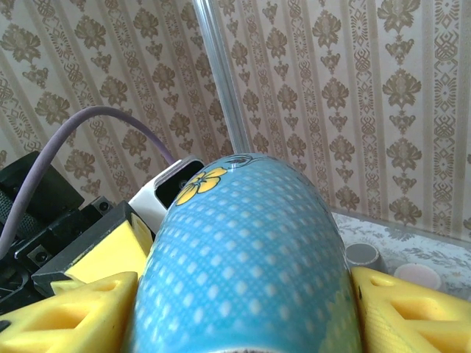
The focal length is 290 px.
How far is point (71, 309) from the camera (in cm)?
7.0
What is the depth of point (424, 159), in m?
0.56
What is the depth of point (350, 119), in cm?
64.2
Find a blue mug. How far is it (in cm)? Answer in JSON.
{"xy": [243, 272], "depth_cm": 6.4}
